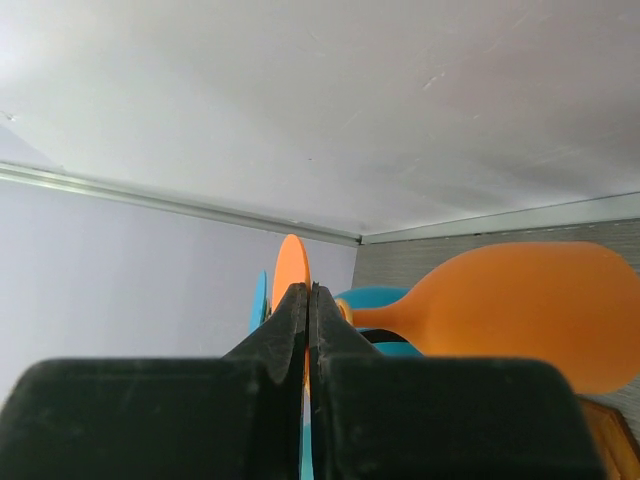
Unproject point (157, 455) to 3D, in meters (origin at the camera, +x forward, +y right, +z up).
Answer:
(0.030, -0.012, -0.016)

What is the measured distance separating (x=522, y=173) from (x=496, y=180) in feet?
0.10

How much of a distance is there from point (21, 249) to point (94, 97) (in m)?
0.59

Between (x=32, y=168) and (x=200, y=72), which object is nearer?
(x=200, y=72)

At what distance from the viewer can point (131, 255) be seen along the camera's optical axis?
0.81 meters

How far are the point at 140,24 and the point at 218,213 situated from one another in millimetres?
641

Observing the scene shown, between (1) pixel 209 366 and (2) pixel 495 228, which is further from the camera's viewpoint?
(2) pixel 495 228

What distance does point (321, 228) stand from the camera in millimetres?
876

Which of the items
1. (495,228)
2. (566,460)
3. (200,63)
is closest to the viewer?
(566,460)

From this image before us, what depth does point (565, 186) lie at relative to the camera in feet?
1.09

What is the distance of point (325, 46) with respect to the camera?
201 mm

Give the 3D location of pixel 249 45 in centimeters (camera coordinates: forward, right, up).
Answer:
(21.2, -3.5, 10.8)

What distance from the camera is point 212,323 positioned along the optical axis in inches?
33.58

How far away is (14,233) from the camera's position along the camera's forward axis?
754 mm

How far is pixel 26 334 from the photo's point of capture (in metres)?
0.76

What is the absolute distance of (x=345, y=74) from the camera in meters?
0.22

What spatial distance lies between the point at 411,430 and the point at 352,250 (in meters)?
0.91

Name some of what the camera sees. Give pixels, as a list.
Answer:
- orange wine glass (520, 310)
